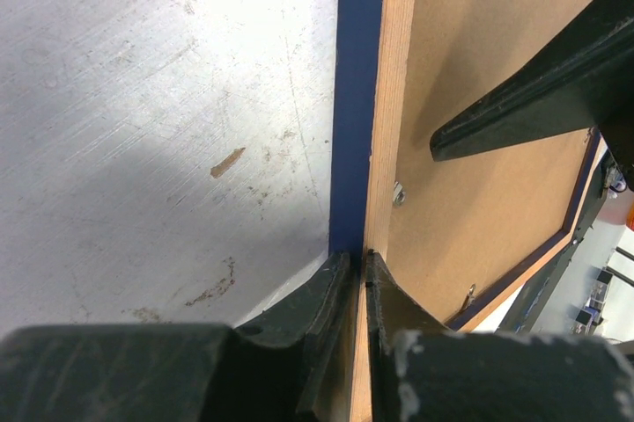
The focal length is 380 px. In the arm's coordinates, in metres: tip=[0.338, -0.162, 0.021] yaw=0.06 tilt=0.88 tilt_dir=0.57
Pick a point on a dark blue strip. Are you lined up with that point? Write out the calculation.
Dark blue strip: at (356, 56)
Spot straight below the gripper: (332, 243)
Offset right in the picture ≈ 0.006 m
Offset up in the picture ≈ 0.073 m
Picture right, in the arm's axes = (cos(yaw), sin(yaw)) = (cos(0.06), sin(0.06)) = (0.998, 0.060)
Picture up, in the arm's axes = (-sin(yaw), cos(yaw)) = (-0.060, 0.998)
Move = offset right * picture right + offset up * picture up = 0.006 * (0.998, 0.060) + 0.073 * (-0.060, 0.998) = (0.002, 0.073) m
Target = tip + move = (0.338, -0.162) + (0.002, 0.073) = (0.340, -0.089) m
Distance to move = sqrt(0.002^2 + 0.073^2) = 0.073 m
Lined up (within 0.02 m)? 0.073 >= 0.02, so no
